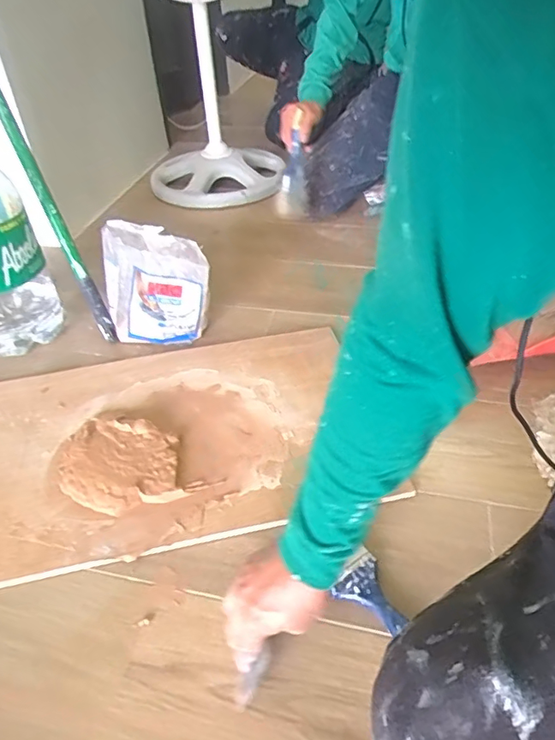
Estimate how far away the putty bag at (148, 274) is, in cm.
94.8
